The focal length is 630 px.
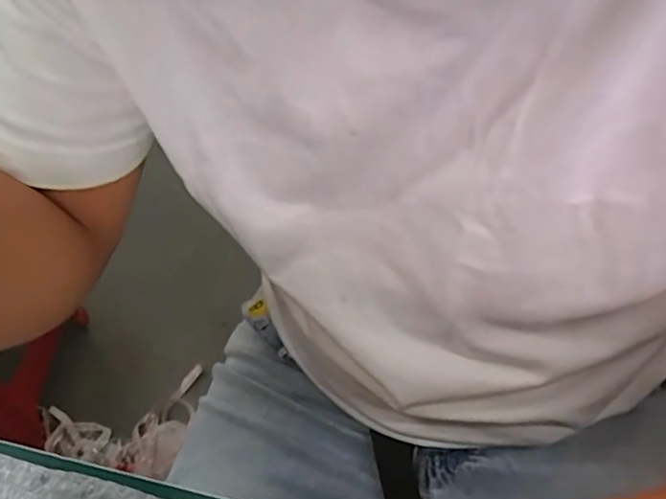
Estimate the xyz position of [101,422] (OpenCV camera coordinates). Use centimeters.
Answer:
(-43.7, 32.6, 111.0)

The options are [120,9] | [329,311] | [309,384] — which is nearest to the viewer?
[120,9]

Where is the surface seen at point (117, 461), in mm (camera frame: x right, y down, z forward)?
(-371, 364, 1008)

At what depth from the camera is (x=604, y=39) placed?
218 mm

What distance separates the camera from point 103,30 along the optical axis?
0.263 meters

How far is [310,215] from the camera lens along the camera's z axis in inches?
13.42

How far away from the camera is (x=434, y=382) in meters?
0.353

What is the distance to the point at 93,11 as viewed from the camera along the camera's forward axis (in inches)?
10.12

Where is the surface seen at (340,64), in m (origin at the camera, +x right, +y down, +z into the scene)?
(0.002, -0.069, 0.254)

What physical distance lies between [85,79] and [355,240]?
154 mm

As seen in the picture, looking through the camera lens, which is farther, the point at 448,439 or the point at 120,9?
the point at 448,439

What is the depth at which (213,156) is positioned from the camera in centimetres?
32.1

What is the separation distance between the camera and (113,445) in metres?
1.030

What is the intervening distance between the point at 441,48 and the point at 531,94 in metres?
0.038

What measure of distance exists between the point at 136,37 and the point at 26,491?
0.219 metres

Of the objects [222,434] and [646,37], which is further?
[222,434]

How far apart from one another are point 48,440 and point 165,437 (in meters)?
0.206

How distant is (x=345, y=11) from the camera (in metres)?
0.240

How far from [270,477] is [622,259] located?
281mm

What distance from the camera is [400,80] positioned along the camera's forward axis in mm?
247

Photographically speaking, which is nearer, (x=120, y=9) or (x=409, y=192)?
(x=120, y=9)

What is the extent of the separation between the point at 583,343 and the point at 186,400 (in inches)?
35.18

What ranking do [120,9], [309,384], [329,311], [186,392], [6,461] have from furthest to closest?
[186,392], [309,384], [329,311], [6,461], [120,9]
